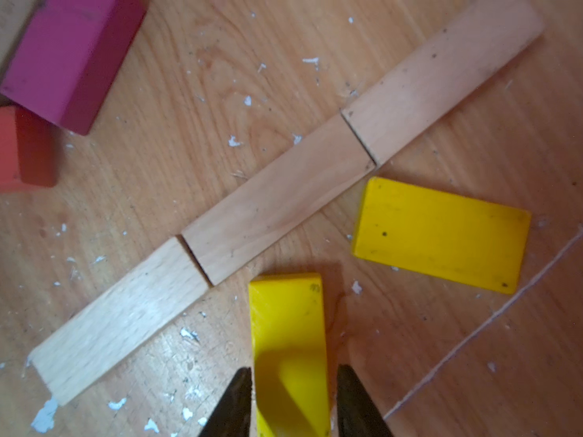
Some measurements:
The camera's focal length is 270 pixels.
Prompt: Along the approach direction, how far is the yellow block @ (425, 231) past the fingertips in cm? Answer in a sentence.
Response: Depth-wise, along the approach, the yellow block @ (425, 231) lies in front of the fingers by 2.6 centimeters.

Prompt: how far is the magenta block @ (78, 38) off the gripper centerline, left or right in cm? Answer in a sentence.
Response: The TCP must translate sideways to align with the magenta block @ (78, 38), by 9.1 centimeters left.

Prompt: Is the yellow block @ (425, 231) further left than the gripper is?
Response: Nope.

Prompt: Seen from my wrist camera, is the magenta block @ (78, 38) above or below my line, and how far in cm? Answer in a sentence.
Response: In the wrist view, the vertical jog that puts the tool tip in line with the magenta block @ (78, 38) is 10.5 centimeters up.

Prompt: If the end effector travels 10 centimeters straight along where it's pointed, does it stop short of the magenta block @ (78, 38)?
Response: Nope.

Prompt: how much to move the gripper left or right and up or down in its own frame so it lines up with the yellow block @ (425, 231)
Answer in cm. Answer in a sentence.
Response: In the end effector's frame, pointing the fingers straight at the yellow block @ (425, 231) calls for a shift of 4.8 centimeters right and 4.4 centimeters up.

